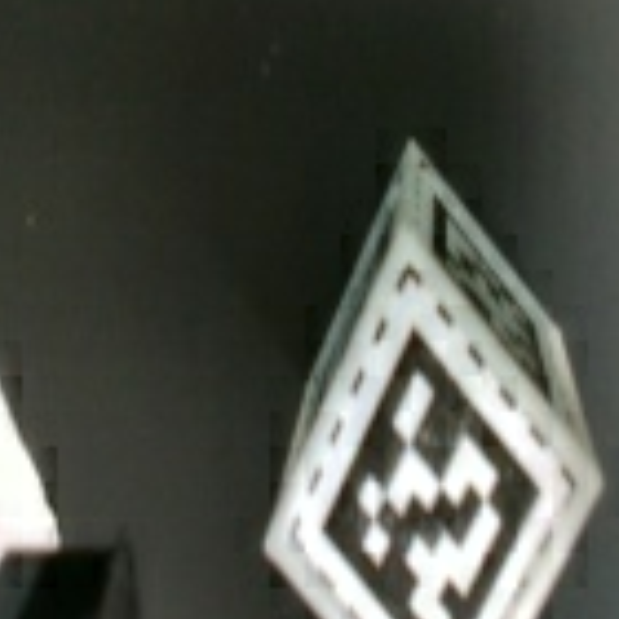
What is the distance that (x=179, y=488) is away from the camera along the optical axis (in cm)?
12.8

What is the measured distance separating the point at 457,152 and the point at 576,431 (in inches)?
1.33

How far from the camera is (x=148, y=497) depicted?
130mm

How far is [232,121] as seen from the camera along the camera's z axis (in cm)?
11.5

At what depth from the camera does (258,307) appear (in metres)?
0.12

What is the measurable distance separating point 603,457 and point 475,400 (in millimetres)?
41

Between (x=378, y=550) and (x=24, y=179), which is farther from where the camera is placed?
(x=24, y=179)

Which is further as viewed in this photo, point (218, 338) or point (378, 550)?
point (218, 338)

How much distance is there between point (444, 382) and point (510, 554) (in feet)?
0.05

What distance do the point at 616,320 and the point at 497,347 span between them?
3.7 centimetres

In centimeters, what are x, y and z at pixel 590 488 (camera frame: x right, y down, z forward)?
(3.4, 1.2, 8.4)

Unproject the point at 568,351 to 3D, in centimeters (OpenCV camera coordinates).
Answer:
(4.2, 0.4, 11.2)

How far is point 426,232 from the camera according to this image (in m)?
0.09

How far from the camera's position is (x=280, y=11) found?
0.11m

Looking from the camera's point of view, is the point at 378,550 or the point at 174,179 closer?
the point at 378,550

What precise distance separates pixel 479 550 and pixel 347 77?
47 millimetres

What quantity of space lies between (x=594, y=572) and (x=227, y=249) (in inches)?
2.74

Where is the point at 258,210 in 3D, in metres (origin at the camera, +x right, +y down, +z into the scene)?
(-0.008, -0.009, 0.117)

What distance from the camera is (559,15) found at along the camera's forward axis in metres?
0.10

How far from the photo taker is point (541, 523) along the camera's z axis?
8.6 centimetres

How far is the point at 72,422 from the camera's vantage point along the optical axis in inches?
5.10
